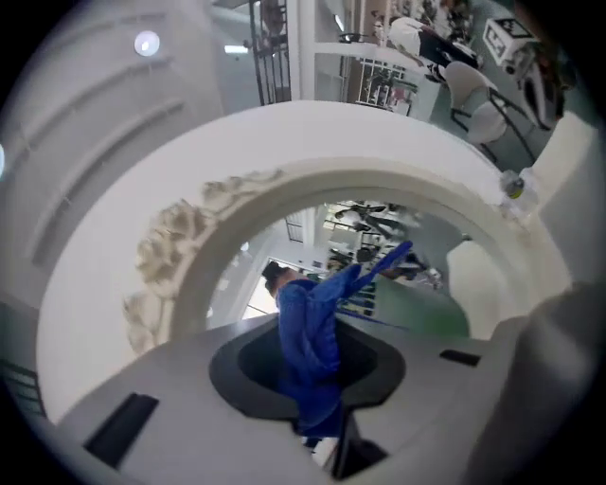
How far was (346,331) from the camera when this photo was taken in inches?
2.98

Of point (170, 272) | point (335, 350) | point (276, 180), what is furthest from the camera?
point (276, 180)

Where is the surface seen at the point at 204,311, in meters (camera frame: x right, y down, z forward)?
(-0.099, 0.071, 0.121)

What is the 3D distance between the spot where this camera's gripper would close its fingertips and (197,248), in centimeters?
12.3

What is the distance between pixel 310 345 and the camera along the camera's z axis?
0.234 feet

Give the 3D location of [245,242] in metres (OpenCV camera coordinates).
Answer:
(-0.075, 0.001, 0.182)

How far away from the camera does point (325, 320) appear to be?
3.12 inches

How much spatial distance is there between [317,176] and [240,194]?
105 millimetres

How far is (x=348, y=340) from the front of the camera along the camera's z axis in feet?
0.233

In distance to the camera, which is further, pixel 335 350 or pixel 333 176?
pixel 333 176

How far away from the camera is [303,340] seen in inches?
2.83

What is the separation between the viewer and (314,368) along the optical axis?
6.7 centimetres

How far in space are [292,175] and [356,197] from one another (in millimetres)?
111

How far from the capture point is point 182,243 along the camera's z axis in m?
0.118

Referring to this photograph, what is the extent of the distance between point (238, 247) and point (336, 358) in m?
0.158

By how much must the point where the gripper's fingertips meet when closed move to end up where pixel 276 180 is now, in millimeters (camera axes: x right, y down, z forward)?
(-42, -132, 65)

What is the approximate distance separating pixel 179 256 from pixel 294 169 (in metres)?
0.173

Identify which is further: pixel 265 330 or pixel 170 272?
pixel 170 272

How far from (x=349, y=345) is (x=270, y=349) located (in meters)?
0.047

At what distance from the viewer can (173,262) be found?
10.8cm

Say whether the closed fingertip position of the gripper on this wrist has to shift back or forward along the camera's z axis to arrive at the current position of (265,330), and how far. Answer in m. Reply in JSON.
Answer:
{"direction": "back", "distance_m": 0.037}

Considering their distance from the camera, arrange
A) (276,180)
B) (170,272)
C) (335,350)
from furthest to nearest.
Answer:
(276,180) → (170,272) → (335,350)

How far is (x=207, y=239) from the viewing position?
133 millimetres

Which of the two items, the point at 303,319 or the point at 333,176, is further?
the point at 333,176

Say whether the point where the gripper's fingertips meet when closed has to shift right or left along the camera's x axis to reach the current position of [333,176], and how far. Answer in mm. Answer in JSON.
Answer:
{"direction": "right", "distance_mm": 36}

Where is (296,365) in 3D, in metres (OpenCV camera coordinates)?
(-0.003, 0.073, 0.069)
